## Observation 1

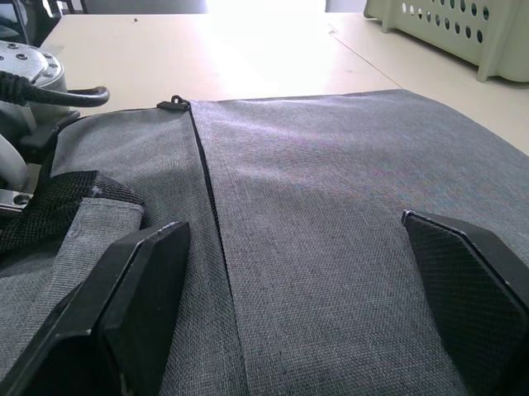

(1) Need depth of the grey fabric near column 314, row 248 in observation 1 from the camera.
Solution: about 98 millimeters
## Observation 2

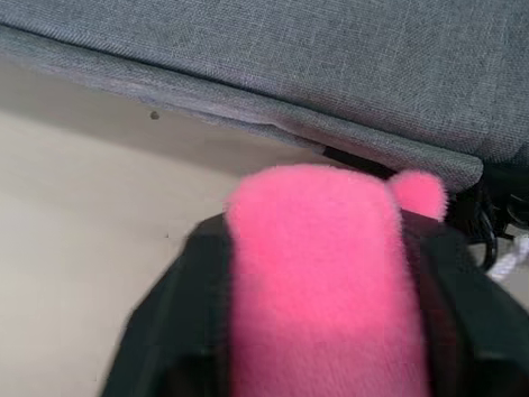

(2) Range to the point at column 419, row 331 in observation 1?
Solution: about 80 millimeters
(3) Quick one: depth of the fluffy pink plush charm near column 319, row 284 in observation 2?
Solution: about 74 millimeters
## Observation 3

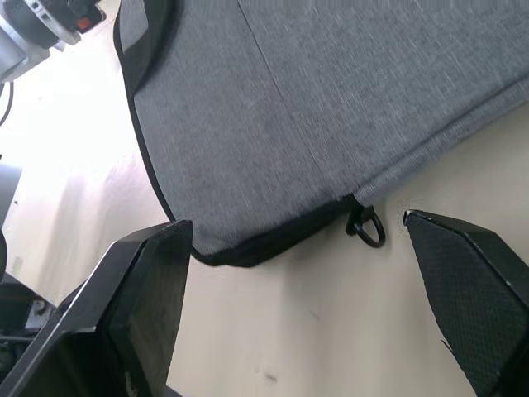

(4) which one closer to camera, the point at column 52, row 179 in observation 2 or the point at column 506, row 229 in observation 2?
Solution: the point at column 506, row 229 in observation 2
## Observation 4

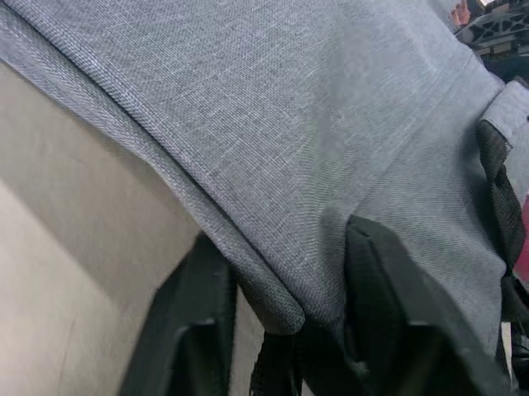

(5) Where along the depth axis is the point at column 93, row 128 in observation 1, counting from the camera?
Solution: about 175 millimeters
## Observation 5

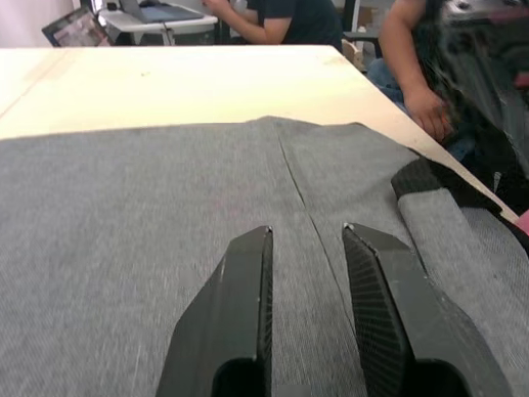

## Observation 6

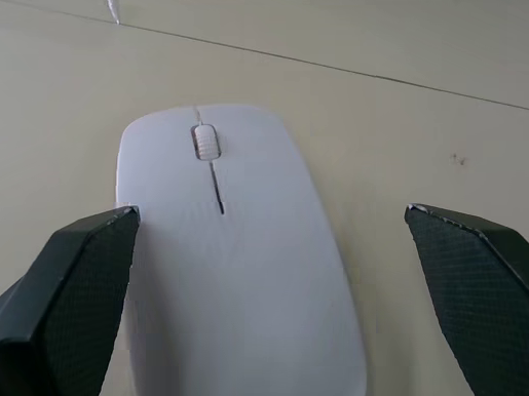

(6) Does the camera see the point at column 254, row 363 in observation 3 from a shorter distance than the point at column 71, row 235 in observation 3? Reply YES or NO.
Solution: YES
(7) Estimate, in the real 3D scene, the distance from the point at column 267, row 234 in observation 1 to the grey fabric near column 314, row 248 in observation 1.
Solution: about 15 millimeters
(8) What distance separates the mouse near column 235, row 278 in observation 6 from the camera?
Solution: about 93 millimeters
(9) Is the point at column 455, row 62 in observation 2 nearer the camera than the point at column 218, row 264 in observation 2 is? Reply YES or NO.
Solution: NO
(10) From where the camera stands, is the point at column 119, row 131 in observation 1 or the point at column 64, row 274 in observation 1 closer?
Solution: the point at column 64, row 274 in observation 1
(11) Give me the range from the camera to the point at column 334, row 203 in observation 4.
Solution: about 89 millimeters
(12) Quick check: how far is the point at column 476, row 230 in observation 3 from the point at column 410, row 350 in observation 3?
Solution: about 59 millimeters
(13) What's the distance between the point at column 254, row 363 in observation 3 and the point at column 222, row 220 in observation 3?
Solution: about 72 millimeters
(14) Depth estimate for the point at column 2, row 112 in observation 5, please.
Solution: about 389 millimeters
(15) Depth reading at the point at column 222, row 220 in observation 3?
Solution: about 149 millimeters
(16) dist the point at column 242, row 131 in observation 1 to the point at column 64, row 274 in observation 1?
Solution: about 102 millimeters
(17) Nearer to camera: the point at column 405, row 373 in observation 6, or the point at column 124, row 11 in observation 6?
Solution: the point at column 405, row 373 in observation 6
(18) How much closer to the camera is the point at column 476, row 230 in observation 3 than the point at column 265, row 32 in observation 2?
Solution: 32 millimeters
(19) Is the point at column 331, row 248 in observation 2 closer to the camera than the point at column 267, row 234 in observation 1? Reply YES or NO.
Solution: YES
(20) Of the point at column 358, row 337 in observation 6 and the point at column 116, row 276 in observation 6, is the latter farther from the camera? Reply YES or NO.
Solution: NO
